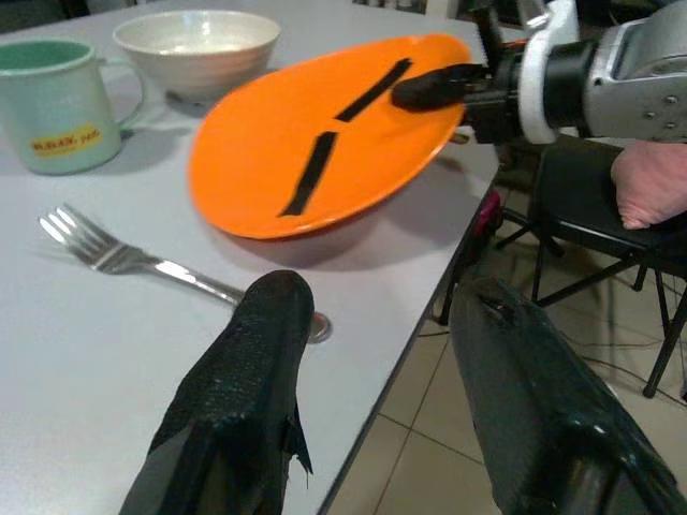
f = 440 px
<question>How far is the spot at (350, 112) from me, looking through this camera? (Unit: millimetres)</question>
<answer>343mm</answer>
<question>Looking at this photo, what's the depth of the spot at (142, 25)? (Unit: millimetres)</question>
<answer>467mm</answer>
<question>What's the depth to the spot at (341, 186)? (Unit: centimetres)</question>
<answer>29.1cm</answer>
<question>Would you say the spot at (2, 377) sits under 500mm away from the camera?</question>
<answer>yep</answer>
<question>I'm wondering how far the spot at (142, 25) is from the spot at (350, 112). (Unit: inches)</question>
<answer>11.4in</answer>
